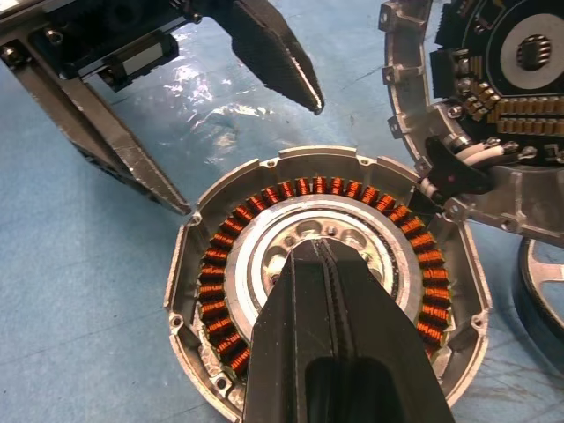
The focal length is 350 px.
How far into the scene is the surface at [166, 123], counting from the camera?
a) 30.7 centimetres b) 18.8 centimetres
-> b) 18.8 centimetres
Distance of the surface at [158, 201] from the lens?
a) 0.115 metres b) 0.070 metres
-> a) 0.115 metres
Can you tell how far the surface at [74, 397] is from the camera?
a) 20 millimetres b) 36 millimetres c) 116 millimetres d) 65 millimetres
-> c) 116 millimetres
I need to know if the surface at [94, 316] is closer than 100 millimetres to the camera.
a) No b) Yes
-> a) No
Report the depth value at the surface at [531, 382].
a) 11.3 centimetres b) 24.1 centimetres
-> a) 11.3 centimetres
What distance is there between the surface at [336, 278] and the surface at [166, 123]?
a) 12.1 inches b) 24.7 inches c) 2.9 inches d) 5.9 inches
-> d) 5.9 inches
